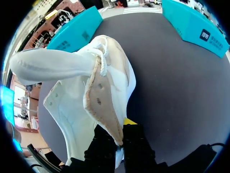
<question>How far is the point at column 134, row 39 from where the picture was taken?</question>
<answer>0.222 meters</answer>
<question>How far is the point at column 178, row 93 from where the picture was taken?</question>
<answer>0.143 meters</answer>
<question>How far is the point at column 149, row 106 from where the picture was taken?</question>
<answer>0.157 meters</answer>
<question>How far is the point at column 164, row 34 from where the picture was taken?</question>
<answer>0.196 meters</answer>
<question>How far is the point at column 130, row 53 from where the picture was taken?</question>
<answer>0.208 meters</answer>
